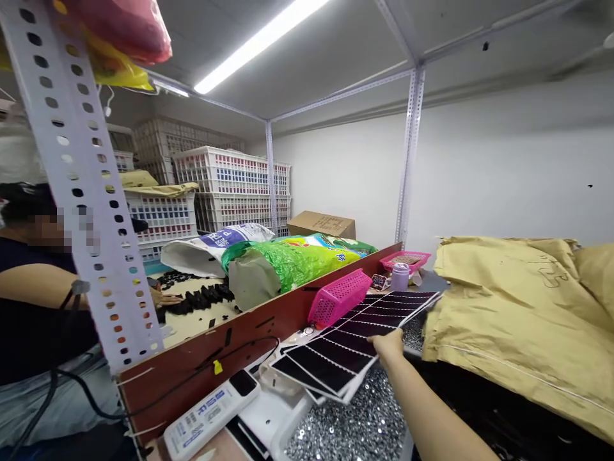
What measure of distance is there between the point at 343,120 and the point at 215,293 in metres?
2.271

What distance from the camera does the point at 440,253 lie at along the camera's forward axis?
0.810 m

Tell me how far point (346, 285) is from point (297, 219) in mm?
1136

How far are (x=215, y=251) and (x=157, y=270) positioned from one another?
1.275 feet

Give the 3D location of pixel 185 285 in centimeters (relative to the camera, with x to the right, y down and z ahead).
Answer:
(-57.7, 35.6, 105.6)

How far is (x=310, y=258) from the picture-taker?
68.2cm

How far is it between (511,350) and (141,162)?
113.77 inches

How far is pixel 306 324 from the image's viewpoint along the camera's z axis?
24.86 inches

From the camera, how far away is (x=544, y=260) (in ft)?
1.807

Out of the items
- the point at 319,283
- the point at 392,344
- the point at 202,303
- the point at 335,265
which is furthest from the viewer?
the point at 202,303

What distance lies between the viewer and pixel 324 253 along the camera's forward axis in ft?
2.436

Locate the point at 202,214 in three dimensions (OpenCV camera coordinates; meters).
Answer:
(-0.835, -0.172, 1.773)

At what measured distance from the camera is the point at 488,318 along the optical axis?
1.265 ft

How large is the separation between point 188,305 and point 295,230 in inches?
40.36

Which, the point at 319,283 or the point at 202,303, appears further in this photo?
the point at 202,303

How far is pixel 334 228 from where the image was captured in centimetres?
158.6

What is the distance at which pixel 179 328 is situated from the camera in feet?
2.390

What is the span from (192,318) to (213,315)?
2.54 inches

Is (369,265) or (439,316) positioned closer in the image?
(439,316)

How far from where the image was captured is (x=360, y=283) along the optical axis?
68.3 cm

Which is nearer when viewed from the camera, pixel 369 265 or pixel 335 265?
pixel 335 265

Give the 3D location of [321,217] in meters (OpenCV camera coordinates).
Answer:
(0.133, -0.149, 1.706)

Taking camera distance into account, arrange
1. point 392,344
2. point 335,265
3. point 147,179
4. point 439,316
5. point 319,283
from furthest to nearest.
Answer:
point 147,179 > point 335,265 > point 319,283 > point 439,316 > point 392,344
